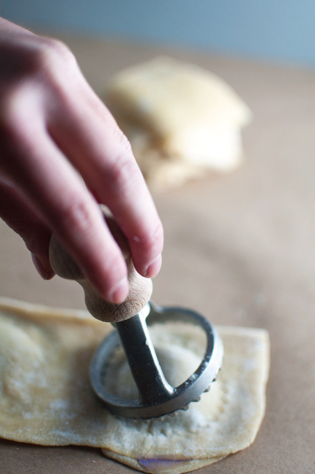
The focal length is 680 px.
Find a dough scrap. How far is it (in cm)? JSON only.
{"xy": [178, 120], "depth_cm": 49.7}
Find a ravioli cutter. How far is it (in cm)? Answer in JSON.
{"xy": [140, 342], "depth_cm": 28.2}
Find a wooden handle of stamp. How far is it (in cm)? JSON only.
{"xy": [91, 293], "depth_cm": 26.9}
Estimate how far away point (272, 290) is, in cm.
39.5
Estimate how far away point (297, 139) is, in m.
0.571
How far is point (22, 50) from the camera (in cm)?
22.8
